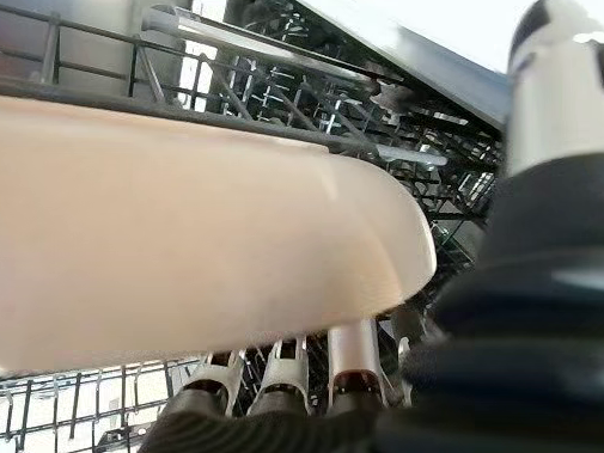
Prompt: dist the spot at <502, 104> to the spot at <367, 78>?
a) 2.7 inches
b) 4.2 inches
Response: b

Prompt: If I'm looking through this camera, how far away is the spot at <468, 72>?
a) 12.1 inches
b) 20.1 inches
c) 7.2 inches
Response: c

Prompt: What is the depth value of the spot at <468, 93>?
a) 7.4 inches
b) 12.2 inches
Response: a

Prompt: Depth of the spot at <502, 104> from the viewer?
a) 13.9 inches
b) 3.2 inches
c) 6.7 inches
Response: c

